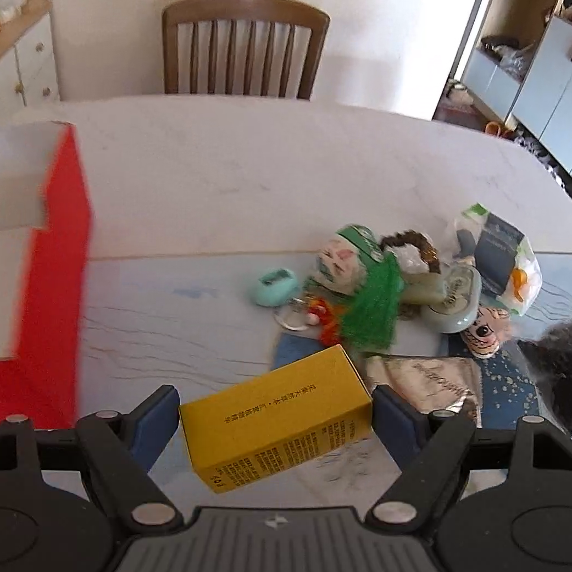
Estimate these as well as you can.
If the red box at pixel (60, 280) gets towed away from the middle of the image, which side goes first, left or right?
Left
A puck slides from the red box at pixel (60, 280) horizontally toward the left border of the image. Will it go over the image's central vertical line?
No
